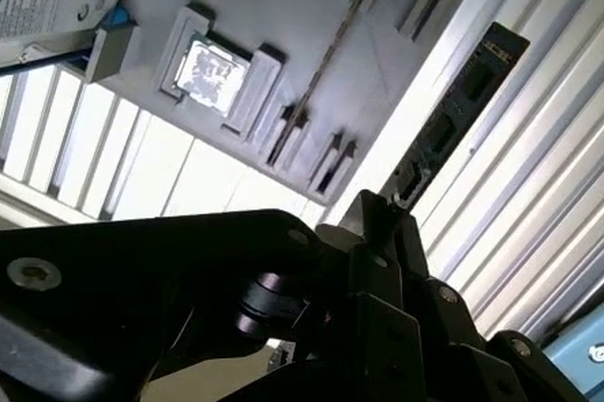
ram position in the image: <454, 106>
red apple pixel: no red apple in view
